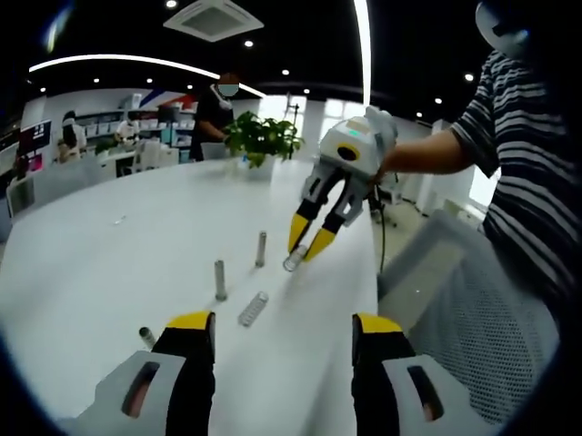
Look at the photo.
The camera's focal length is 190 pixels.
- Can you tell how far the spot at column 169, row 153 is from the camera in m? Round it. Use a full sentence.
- The distance from the camera to the spot at column 169, row 153 comes out to 2.5 m.
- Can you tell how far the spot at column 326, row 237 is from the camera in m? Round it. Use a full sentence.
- The distance from the camera to the spot at column 326, row 237 comes out to 0.2 m.
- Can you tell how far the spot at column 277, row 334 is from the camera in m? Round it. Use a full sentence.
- The distance from the camera to the spot at column 277, row 334 comes out to 0.2 m.
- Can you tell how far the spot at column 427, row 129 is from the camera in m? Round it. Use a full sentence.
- The distance from the camera to the spot at column 427, row 129 comes out to 3.6 m.
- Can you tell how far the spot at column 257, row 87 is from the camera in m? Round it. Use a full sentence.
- The distance from the camera to the spot at column 257, row 87 comes out to 4.2 m.
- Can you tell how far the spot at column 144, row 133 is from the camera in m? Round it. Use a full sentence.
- The distance from the camera to the spot at column 144, row 133 comes out to 3.0 m.
